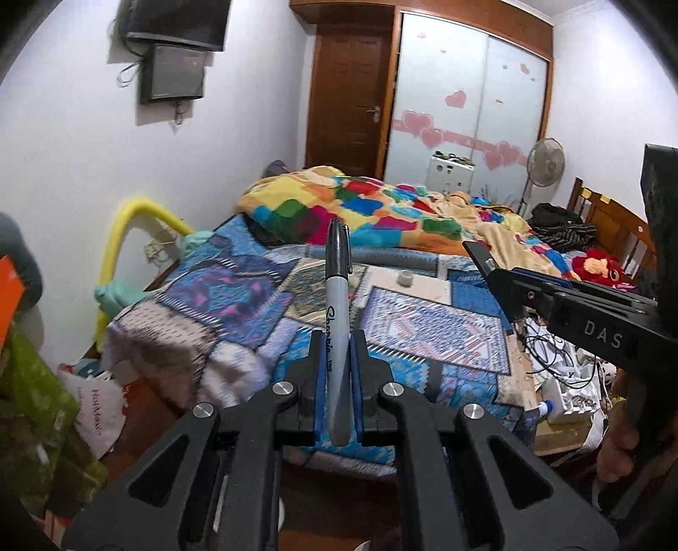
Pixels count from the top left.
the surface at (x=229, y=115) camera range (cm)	135.5
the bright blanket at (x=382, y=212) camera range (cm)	91.0
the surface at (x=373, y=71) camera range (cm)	210.6
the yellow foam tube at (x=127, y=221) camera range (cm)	80.1
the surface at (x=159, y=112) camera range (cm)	81.2
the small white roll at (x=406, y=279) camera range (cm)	59.0
